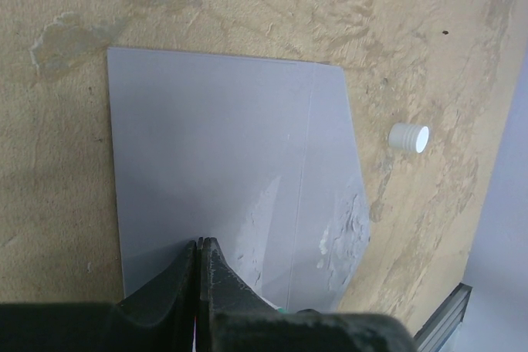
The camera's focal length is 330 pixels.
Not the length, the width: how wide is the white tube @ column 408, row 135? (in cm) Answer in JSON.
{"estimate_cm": 1.9}
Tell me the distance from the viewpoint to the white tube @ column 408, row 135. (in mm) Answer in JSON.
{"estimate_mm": 238}
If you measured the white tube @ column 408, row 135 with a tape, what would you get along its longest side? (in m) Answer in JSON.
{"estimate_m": 0.027}
